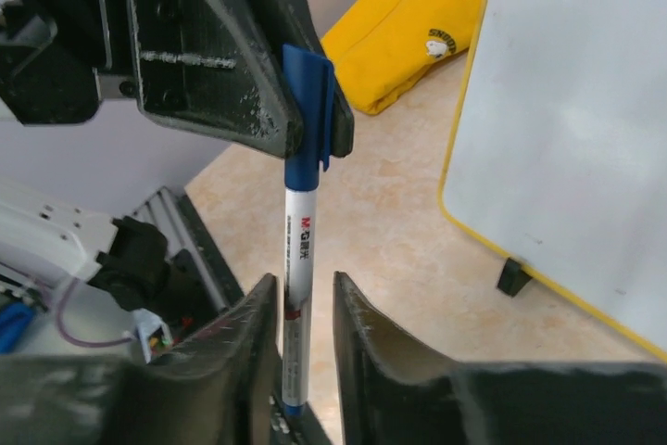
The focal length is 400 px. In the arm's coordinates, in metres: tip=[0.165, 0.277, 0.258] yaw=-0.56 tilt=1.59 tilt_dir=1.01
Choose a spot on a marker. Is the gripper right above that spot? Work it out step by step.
Marker: at (308, 69)
Where the gripper would land: (453, 433)
Offset right in the image ≈ 0.034 m, ignoring height (the point only appears left of the landing spot because of the viewpoint)
Offset up in the image ≈ 0.021 m
Image right, in the arm's axes = (cos(yaw), sin(yaw)) = (cos(-0.56), sin(-0.56)) = (0.847, -0.531)
Image up, in the arm's axes = (-sin(yaw), cos(yaw)) = (0.531, 0.847)
Move = offset right × image right + offset up × image up = 0.034 × (0.847, -0.531) + 0.021 × (0.531, 0.847) = (0.040, 0.000) m
Target = tip + move = (0.165, 0.277) + (0.040, 0.000) = (0.205, 0.277) m
Distance to move = √(0.040² + 0.000²) = 0.040 m
Lined up (within 0.02 m)? 0.040 ≥ 0.02, so no
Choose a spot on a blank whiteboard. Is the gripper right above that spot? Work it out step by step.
Blank whiteboard: at (575, 185)
Where the gripper would land: (453, 433)
Offset right in the image ≈ 0.136 m
Offset up in the image ≈ 0.123 m
Image right, in the arm's axes = (cos(yaw), sin(yaw)) = (cos(-0.56), sin(-0.56)) = (0.847, -0.531)
Image up, in the arm's axes = (-sin(yaw), cos(yaw)) = (0.531, 0.847)
Move = offset right × image right + offset up × image up = 0.136 × (0.847, -0.531) + 0.123 × (0.531, 0.847) = (0.181, 0.032) m
Target = tip + move = (0.165, 0.277) + (0.181, 0.032) = (0.346, 0.309) m
Distance to move = √(0.181² + 0.032²) = 0.184 m
Lined up (within 0.02 m)? 0.184 ≥ 0.02, so no
